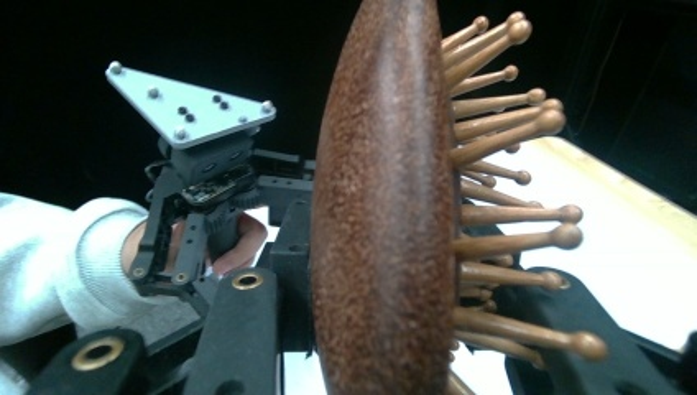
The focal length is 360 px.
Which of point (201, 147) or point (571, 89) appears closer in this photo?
point (201, 147)

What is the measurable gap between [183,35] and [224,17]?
0.097 meters

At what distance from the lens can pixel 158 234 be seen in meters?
0.212

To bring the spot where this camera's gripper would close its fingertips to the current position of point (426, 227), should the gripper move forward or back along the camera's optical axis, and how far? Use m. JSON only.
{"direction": "back", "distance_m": 0.062}

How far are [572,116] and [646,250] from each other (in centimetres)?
120.2

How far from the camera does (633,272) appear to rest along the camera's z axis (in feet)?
1.193

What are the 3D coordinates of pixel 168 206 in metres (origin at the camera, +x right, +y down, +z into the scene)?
(-0.112, 0.006, 0.222)

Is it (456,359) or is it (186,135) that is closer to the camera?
(186,135)

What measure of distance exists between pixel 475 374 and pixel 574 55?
1301 millimetres

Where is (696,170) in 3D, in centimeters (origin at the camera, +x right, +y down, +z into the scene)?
(125.1, -9.6, 127.7)

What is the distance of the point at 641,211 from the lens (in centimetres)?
45.9

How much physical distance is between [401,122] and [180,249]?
189 millimetres

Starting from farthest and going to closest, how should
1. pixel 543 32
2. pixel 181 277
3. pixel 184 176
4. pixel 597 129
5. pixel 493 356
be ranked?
pixel 597 129, pixel 543 32, pixel 493 356, pixel 184 176, pixel 181 277

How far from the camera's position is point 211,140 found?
0.218 meters

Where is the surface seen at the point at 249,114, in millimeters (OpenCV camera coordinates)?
(-61, -51, 221)

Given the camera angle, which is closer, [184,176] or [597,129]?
[184,176]

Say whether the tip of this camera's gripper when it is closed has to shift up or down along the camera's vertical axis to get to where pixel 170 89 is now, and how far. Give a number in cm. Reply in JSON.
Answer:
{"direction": "up", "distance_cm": 7.0}

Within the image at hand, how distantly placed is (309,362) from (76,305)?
0.635ft

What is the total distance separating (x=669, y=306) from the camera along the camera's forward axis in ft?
1.084

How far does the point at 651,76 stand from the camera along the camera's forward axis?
128.9 cm

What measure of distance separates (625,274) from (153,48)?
0.901 metres

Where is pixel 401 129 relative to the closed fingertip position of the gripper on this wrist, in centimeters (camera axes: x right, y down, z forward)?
(-0.1, -1.7, -5.9)

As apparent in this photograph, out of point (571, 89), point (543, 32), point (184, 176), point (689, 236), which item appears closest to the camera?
point (184, 176)

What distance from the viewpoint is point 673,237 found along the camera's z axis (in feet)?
1.375

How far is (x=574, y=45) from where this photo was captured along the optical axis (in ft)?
3.895

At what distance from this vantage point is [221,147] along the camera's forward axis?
0.726 feet

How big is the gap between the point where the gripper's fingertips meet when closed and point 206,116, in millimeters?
143
